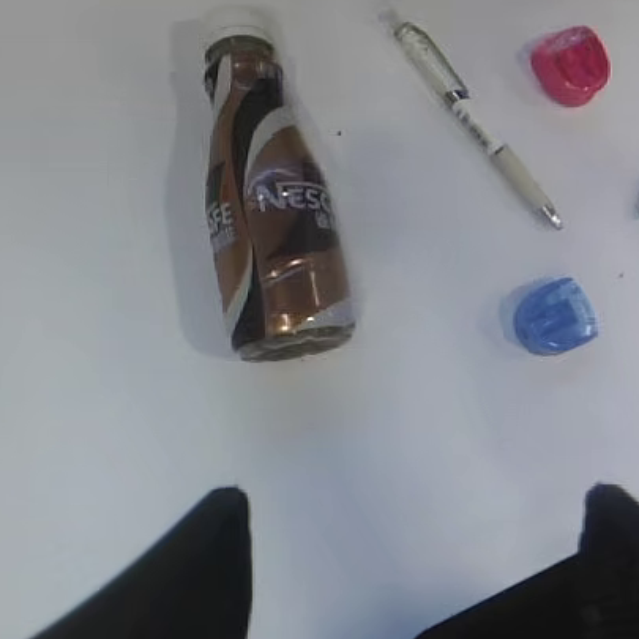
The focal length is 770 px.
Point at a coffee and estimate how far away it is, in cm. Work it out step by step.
Pixel: (269, 204)
Edge pixels: (204, 200), (325, 179)
Size in pixels = √((325 - 204)² + (200 - 179)²) = 123 px
Actual size ≈ 5.5 cm
Distance = focal length × actual size / size in pixels = 770 × 5.5 / 123 = 34.4 cm
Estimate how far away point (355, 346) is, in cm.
39.2
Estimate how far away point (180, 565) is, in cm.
9.2
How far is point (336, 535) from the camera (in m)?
0.38
